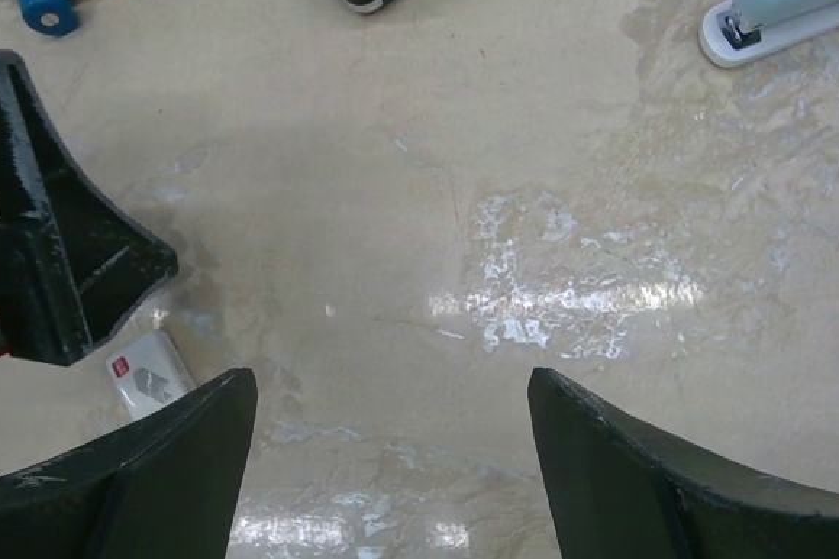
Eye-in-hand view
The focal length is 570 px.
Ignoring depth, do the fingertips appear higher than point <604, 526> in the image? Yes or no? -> Yes.
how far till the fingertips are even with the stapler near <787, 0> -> 15.3 centimeters.
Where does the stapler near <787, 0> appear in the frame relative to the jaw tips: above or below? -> Above.
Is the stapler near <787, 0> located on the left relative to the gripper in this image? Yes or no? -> No.
